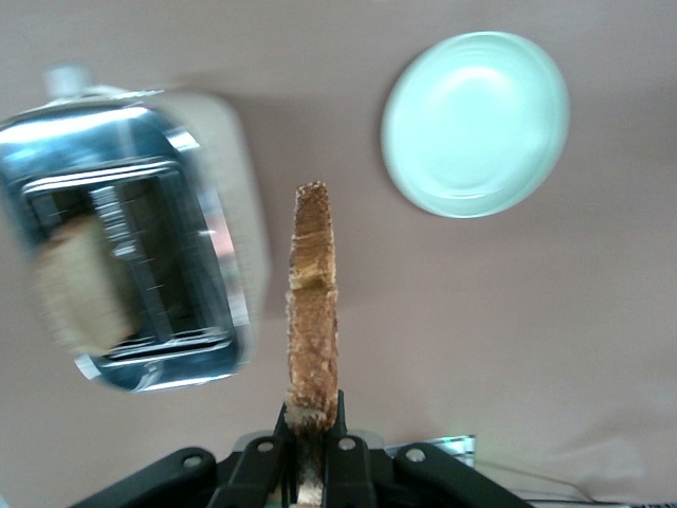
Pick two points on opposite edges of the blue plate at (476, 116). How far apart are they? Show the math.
True span ≈ 19.9 cm
Edges: (475, 33), (475, 216)
Span in pixels = 216 − 33 = 183 px
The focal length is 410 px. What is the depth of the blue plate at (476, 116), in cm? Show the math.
Depth = focal length × true span ÷ span in pixels = 410 × 19.9 ÷ 183 = 44.6 cm
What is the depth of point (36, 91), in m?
0.428
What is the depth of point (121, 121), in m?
0.276
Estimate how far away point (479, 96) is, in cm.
45.3
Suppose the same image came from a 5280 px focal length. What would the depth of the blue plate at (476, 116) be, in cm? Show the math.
Depth = focal length × true span ÷ span in pixels = 5280 × 19.9 ÷ 183 = 574.2 cm
